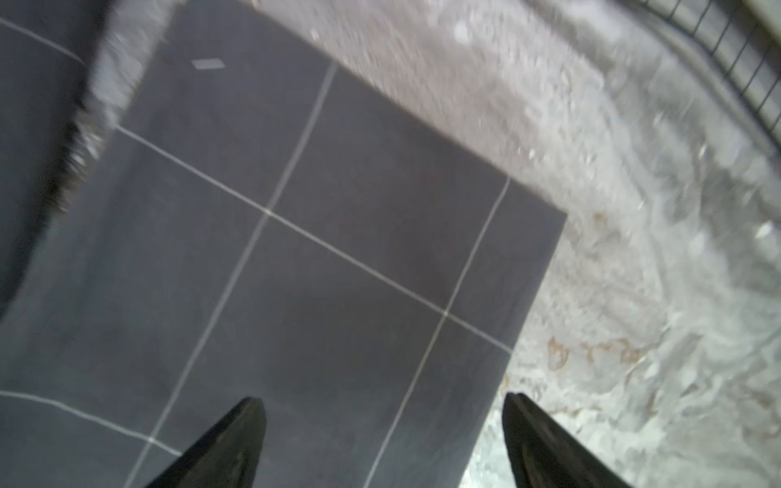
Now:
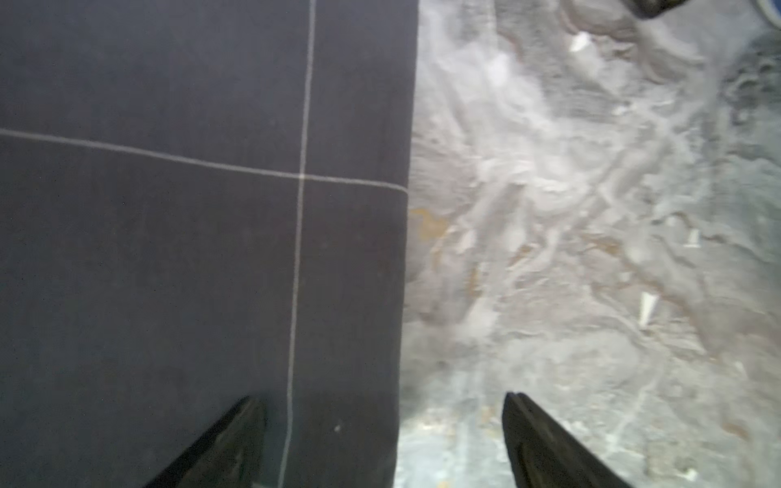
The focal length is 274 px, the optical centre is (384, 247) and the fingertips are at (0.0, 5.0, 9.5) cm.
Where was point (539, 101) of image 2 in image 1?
[723, 273]
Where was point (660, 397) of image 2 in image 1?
out of view
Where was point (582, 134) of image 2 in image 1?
[753, 304]
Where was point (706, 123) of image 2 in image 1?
out of view
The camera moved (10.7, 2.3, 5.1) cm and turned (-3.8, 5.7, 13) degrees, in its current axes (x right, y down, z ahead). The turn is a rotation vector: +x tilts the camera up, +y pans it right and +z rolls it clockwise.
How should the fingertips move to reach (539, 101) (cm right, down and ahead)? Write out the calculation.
In image 1: (723, 273)
Lens distortion: small
Corrected for the turn = (723, 273) rotated by (3.8, -5.7, -13) degrees = (658, 187)
Parallax in x = 658 − 539 = 119 px
Pixels from centre = 658 − 384 = 274 px
Depth = (focal length × move right − pixels from centre × move ahead) / parallax = (274 × 10.7 − 274 × 5.1) / 119 = (2931.8 − 1397.4) / 119 = 1534.4 / 119 = 12.9 cm
Right of the camera ≈ 7.3 cm
Down from the camera ≈ -6.5 cm
Offset = (right, down, depth) − fingertips = (7.3, -6.5, 12.9) − (0.0, 5.0, 9.5) = (7.3, -11.5, 3.4) cm
Between the fingers? no
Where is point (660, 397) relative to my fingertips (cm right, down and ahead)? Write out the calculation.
In image 1: out of view, so can't triangulate
Depth ≈ 14.2 cm
Right of the camera ≈ 14.4 cm
Down from the camera ≈ 7.3 cm
Offset = (right, down, depth) − fingertips = (14.4, 7.3, 14.2) − (0.0, 5.0, 9.5) = (14.4, 2.3, 4.7) cm
Between the fingers? no
